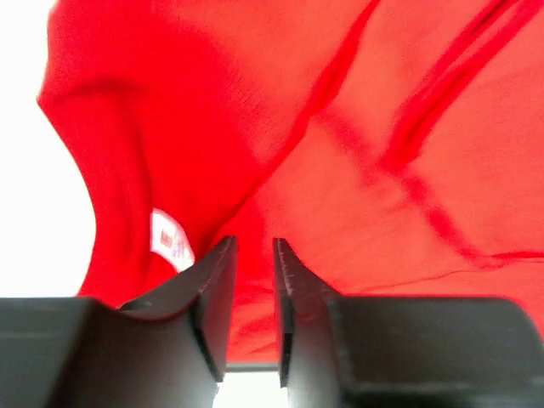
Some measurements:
(1) left/right distance from the fingertips to the red cloth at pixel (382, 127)
Use centimetres. Roughly is fine.
Solution: Right 6 centimetres
(2) what is distance of the red cloth to the camera
Use centimetres. Roughly is fine.
Solution: 16 centimetres
(3) how far is the white label away from the gripper tips
Use centimetres. Roughly is fine.
Solution: 5 centimetres
